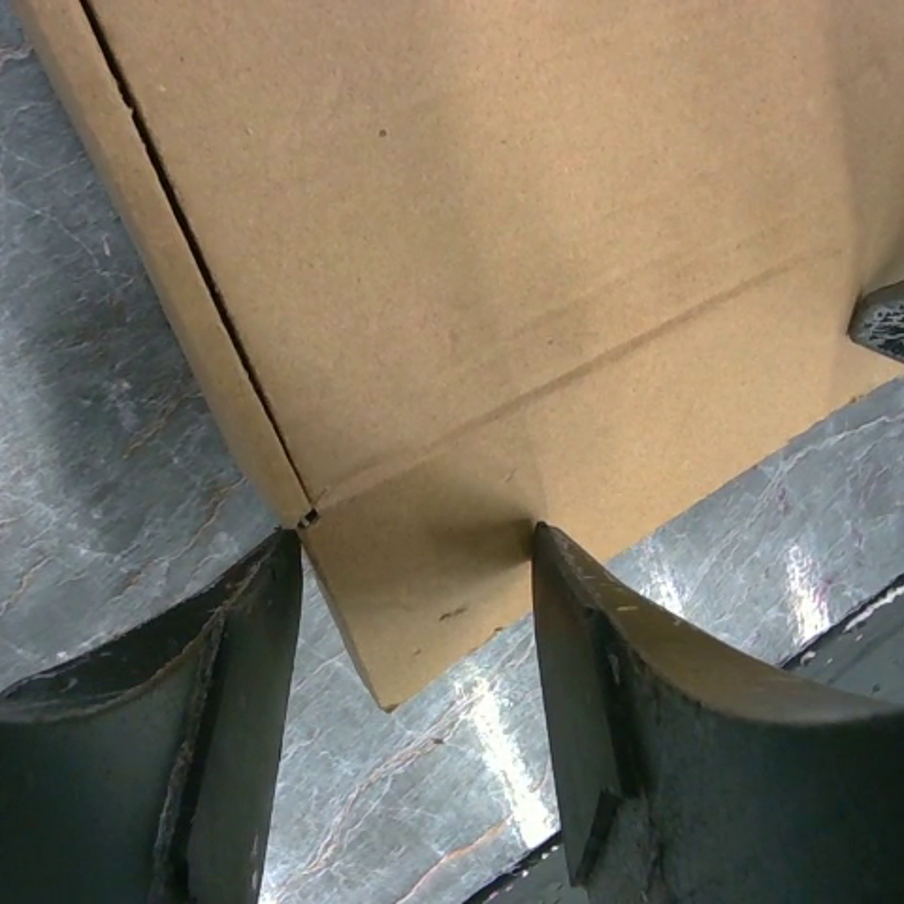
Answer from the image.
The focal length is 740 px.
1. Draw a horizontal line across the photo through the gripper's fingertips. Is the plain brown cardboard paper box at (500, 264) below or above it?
above
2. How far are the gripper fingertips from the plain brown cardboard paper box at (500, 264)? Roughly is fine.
6 cm
